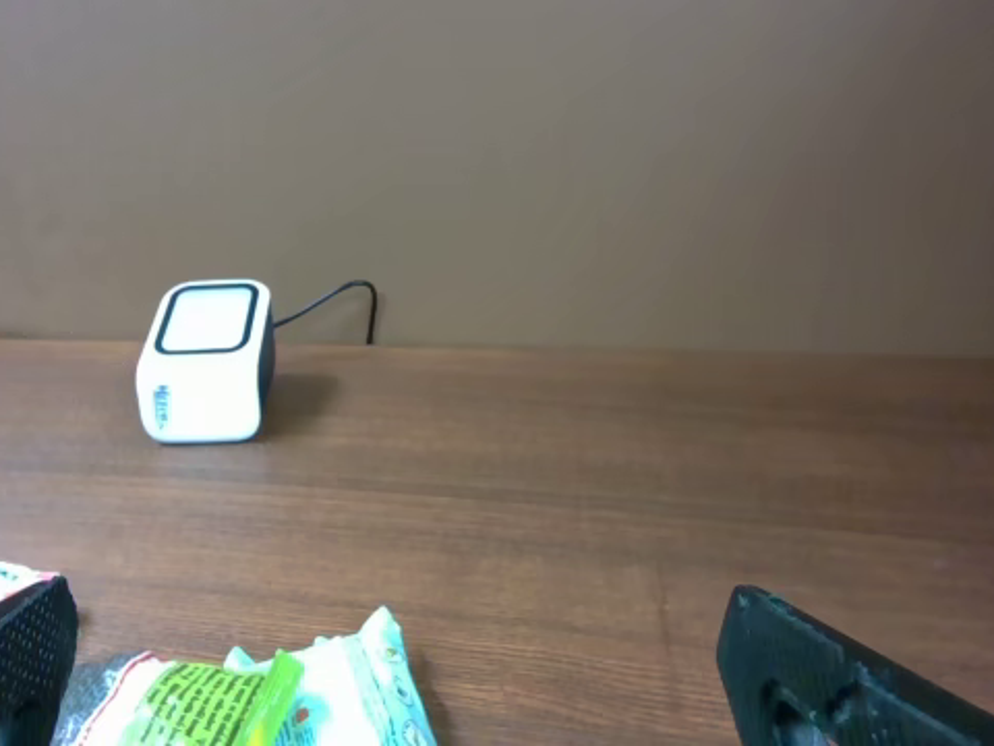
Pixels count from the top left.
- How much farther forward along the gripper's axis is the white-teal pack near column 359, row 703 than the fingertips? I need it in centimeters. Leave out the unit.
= 10.8
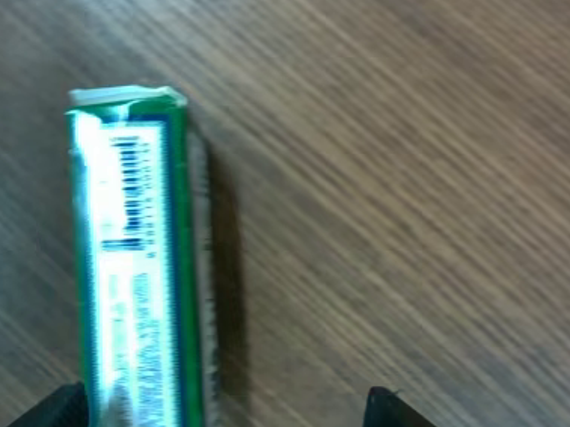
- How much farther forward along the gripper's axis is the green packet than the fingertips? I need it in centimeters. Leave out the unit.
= 2.0
